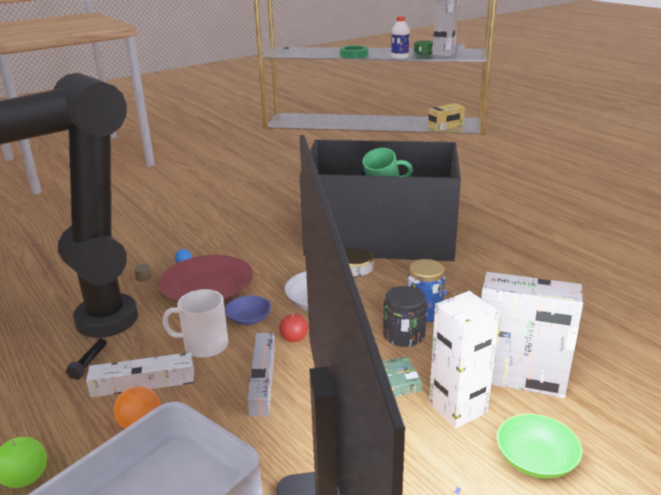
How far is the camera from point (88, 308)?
1.370 m

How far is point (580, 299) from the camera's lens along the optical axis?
3.561 feet

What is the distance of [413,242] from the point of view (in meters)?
1.604

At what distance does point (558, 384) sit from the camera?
1163 millimetres

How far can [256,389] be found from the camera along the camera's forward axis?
3.775 ft

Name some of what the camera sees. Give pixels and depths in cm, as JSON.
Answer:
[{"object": "box", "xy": [463, 357], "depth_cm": 104.2}, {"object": "bolt", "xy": [84, 360], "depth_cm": 126.5}, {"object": "bowl", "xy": [539, 445], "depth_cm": 106.7}, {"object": "plate", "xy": [206, 275], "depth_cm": 157.5}]

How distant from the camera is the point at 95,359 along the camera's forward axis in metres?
1.305

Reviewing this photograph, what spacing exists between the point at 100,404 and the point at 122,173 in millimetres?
1172

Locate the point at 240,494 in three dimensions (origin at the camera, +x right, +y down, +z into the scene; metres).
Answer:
(-0.130, 0.355, 0.934)

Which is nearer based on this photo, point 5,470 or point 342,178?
point 5,470

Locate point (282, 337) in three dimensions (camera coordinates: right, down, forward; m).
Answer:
(-0.098, 0.182, 1.326)

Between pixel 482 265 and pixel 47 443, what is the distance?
102.6 centimetres

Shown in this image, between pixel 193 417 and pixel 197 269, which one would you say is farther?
pixel 197 269

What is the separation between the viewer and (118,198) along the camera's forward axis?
2010 mm

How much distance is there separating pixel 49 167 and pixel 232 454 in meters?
1.613

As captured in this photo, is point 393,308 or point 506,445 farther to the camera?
point 393,308

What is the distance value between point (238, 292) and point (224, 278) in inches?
4.35

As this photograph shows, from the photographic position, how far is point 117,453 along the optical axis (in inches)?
39.91
